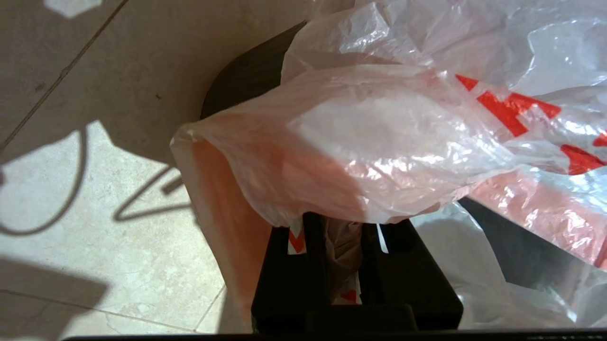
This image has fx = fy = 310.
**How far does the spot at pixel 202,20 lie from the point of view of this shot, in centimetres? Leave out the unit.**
34.9

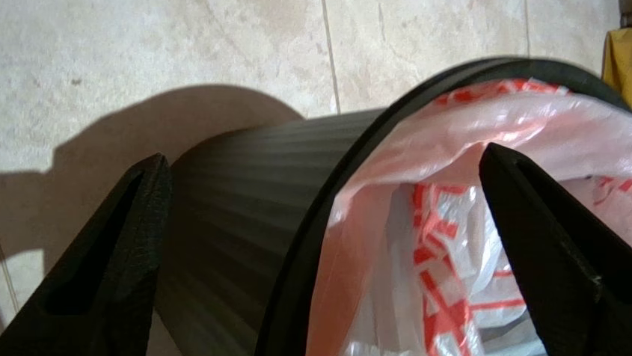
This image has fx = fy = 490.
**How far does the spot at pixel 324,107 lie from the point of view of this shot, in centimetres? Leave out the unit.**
46.5

